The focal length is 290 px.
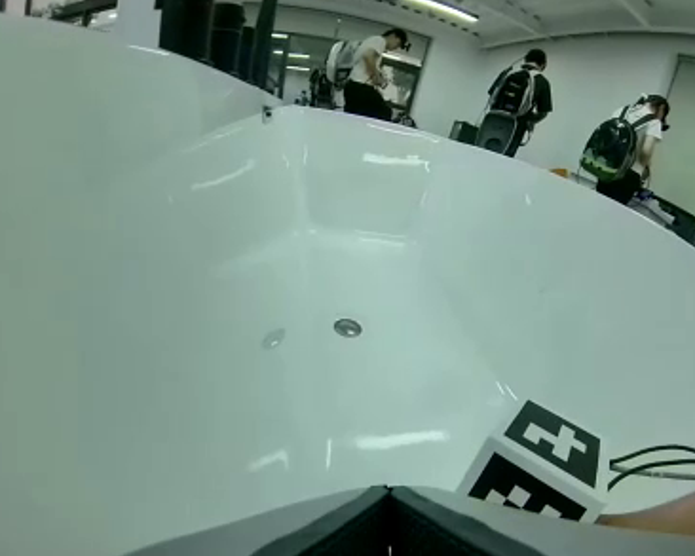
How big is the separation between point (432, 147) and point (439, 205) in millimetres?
252

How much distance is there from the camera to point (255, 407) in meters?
0.43

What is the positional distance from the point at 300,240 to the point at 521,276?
706 millimetres

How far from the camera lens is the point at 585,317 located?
0.42m

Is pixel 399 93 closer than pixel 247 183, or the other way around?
pixel 247 183

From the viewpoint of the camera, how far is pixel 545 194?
0.59 meters

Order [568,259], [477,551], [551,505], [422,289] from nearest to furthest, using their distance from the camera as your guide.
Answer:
1. [477,551]
2. [551,505]
3. [568,259]
4. [422,289]

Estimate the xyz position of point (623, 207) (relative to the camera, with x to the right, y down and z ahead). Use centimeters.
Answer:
(50.2, -16.5, 40.6)

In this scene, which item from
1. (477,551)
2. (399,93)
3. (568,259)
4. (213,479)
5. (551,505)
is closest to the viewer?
(477,551)

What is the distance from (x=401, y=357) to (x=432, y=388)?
0.319 ft

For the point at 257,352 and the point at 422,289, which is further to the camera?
the point at 422,289

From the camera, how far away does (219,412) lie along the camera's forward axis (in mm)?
412

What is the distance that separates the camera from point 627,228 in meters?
0.39

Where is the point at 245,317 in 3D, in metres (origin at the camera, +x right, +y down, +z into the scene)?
(-0.227, 0.083, 0.628)

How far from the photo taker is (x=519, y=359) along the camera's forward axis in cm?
53.3

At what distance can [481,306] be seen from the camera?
0.69m

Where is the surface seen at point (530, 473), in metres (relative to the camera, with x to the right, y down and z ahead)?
(0.086, 0.088, 0.096)

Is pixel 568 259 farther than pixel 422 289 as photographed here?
No

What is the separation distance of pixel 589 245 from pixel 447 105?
5715 mm

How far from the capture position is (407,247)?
1105mm

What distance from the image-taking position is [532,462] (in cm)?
9.8

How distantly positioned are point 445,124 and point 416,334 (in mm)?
5655

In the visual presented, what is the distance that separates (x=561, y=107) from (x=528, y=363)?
168.05 inches
